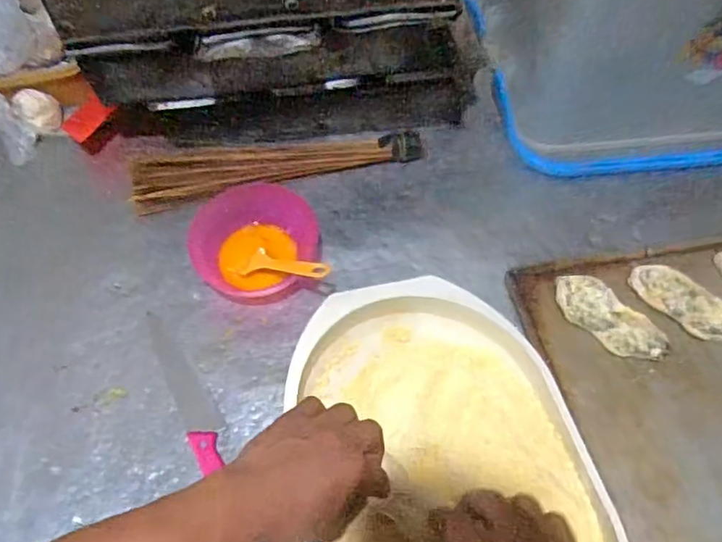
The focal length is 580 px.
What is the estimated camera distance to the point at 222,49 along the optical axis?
0.556 m

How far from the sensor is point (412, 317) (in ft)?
1.993

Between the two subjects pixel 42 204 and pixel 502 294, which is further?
pixel 42 204

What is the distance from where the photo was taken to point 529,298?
64.1 centimetres

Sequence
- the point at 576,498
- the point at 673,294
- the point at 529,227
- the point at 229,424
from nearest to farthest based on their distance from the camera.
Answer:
the point at 576,498 → the point at 229,424 → the point at 673,294 → the point at 529,227

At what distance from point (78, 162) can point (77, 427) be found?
1.190ft

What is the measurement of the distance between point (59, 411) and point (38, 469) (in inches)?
2.53

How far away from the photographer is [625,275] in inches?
26.19

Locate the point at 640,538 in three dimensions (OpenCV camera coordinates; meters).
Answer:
(0.233, 0.226, 0.516)

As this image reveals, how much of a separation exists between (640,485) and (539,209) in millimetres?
307

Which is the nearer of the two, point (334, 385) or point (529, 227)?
point (334, 385)

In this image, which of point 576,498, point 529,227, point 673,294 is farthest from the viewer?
point 529,227

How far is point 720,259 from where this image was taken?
2.144 ft

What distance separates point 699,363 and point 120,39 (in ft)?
2.157

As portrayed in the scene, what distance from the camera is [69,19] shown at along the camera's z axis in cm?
51.6

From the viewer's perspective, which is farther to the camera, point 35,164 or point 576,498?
point 35,164

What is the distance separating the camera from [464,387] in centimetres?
56.2

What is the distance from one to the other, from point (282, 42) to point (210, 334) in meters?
0.311

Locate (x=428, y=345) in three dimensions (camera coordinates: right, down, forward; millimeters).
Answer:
(66, 76, 597)

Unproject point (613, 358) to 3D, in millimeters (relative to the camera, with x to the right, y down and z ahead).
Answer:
(247, 87, 605)

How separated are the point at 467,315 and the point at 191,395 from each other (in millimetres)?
295

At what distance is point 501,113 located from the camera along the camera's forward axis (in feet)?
2.539

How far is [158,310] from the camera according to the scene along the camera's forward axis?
0.644m
